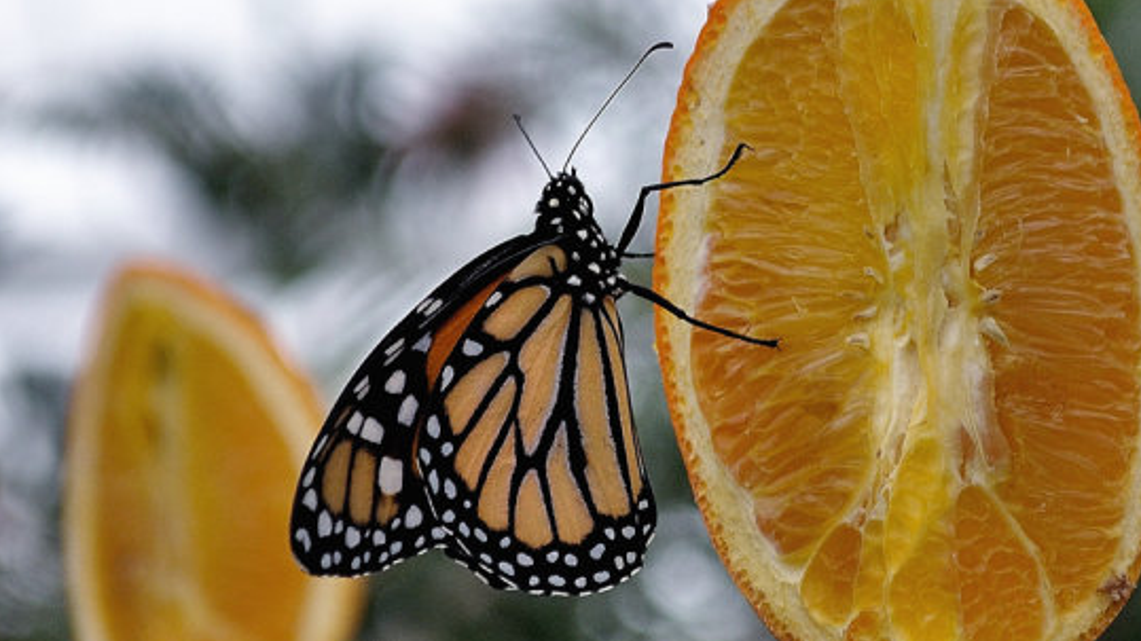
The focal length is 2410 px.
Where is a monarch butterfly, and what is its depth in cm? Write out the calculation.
Pixel: (498, 415)
Edges: (371, 572), (667, 43)
Size in pixels = √((667 - 371)² + (572 - 43)²) = 606 px
Actual size ≈ 7.1 cm
Distance = focal length · actual size / size in pixels = 2410 · 7.1 / 606 = 28.2 cm
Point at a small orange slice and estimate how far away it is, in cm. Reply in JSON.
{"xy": [921, 314], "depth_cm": 20.5}
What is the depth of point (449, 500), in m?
0.28
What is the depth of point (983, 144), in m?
0.21
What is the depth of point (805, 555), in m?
0.21
